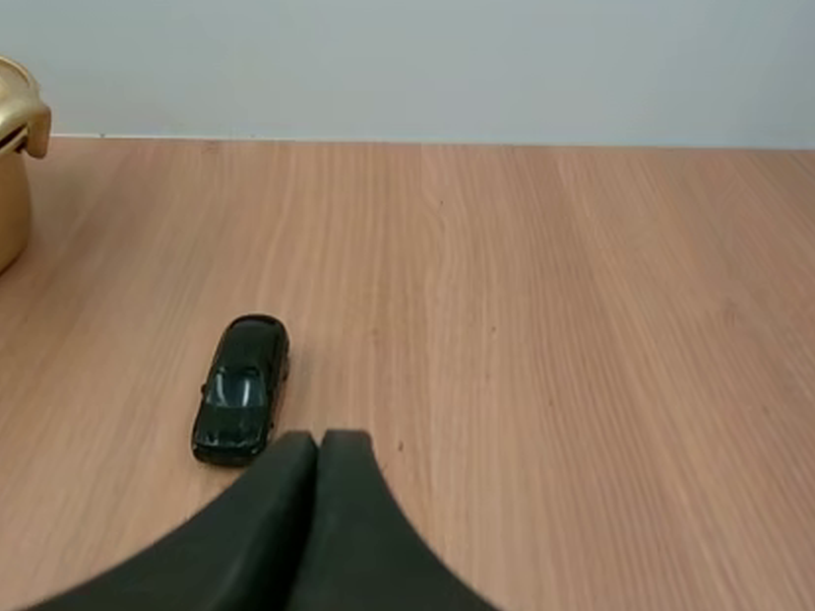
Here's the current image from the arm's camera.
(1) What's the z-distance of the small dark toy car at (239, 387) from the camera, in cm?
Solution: Around 27.9 centimeters
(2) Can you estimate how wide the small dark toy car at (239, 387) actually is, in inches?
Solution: Around 1.1 inches
